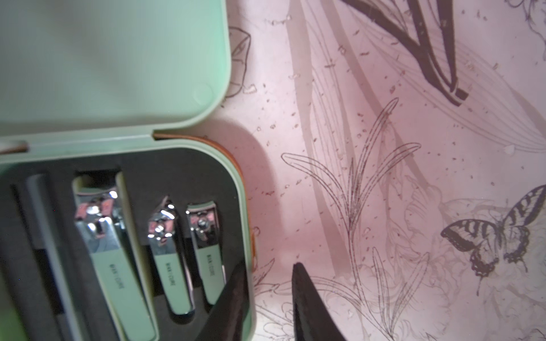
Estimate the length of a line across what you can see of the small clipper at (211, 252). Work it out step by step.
Real size ≈ 1.2 cm
Opposite edges: (195, 256), (220, 251)
Size in the image = √((220 − 195)² + (256 − 251)²) = 25 px
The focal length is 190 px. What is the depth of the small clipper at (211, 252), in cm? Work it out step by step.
Depth = focal length × real size / size in the image = 190 × 1.2 / 25 = 9.1 cm
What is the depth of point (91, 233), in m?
0.077
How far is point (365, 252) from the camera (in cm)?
12.3
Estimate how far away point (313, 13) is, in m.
0.095
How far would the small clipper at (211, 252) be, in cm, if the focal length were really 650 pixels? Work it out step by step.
Depth = focal length × real size / size in the image = 650 × 1.2 / 25 = 31.2 cm
